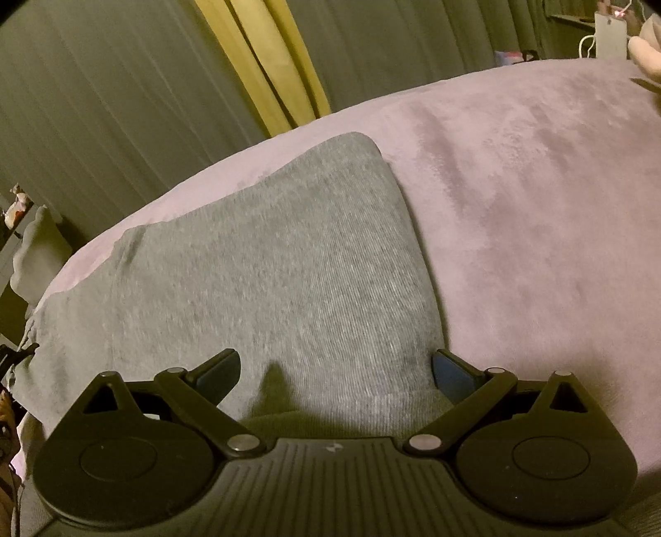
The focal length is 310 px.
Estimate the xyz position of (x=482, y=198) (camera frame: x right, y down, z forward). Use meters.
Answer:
(0.116, -0.067, 0.221)

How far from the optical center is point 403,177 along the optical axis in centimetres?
27.1

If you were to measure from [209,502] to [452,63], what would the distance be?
4.054 ft

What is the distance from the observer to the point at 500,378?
0.271 ft

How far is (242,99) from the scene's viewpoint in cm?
96.5

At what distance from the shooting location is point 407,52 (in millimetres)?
841

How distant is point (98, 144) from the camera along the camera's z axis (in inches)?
38.57

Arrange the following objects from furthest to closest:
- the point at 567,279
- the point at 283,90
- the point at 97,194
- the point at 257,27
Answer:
the point at 97,194
the point at 283,90
the point at 257,27
the point at 567,279

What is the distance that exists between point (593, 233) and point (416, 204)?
0.146m

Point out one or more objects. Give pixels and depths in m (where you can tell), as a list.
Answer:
- pants [269, 269]
- yellow curtain strip [269, 62]: 0.865 m
- white tag [611, 35]

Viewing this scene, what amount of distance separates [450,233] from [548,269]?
0.252ft

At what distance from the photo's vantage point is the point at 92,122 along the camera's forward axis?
0.895m

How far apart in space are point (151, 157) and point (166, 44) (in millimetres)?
504

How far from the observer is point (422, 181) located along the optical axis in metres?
0.259

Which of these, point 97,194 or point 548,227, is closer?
point 548,227

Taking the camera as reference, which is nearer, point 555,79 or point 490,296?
point 490,296

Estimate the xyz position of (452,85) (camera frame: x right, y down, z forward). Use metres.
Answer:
(0.168, -0.282, 0.356)

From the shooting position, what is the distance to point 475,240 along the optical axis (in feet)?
0.666
